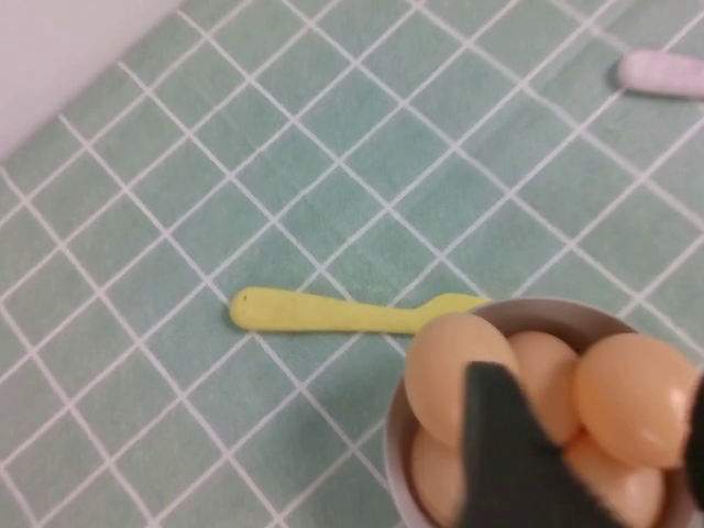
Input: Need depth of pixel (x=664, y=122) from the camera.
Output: 13.5 inches.
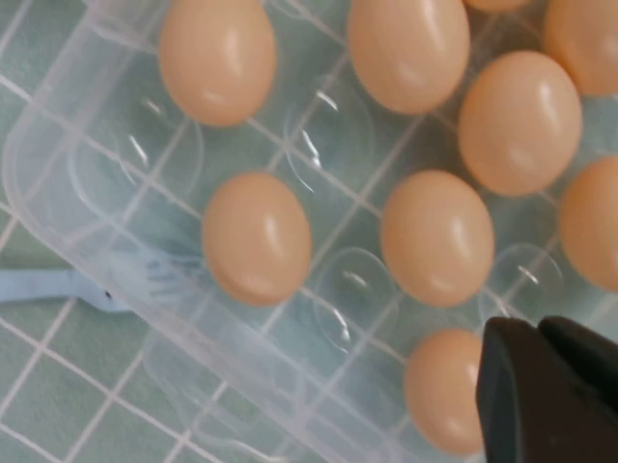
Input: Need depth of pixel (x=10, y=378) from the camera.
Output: 11.1 inches.
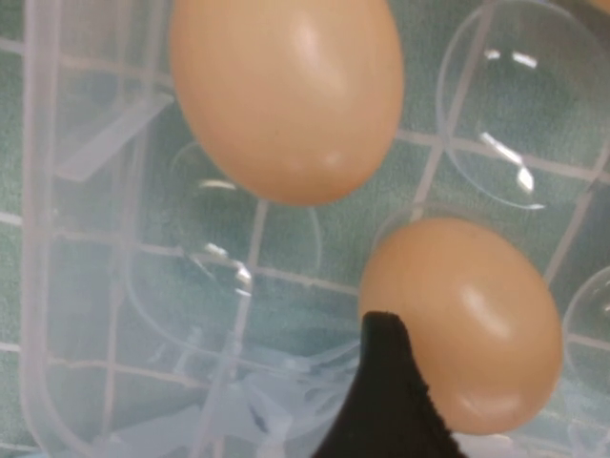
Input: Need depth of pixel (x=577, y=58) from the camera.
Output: 5.1 inches.
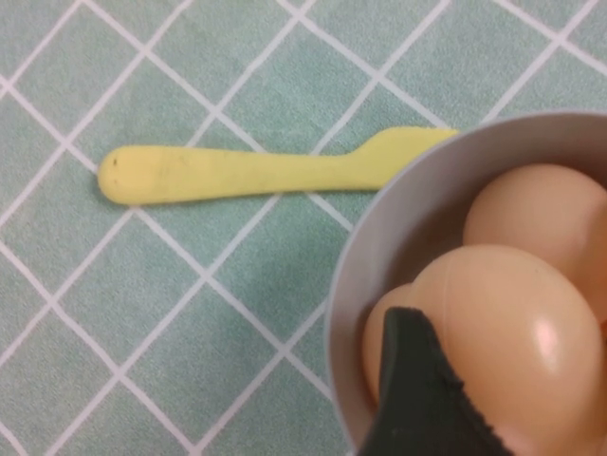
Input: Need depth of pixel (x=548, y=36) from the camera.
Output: 8.1 inches.
